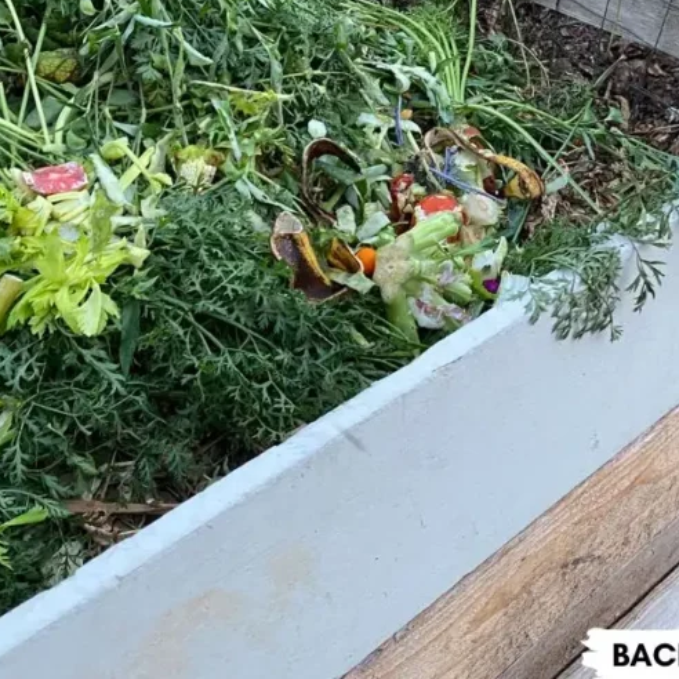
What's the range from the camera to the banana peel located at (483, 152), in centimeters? Roughly 125.4 cm from the viewpoint.
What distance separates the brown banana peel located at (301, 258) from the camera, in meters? About 1.093 m from the camera.
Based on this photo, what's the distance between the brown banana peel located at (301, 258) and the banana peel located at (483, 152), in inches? About 9.4 in, straight-line.
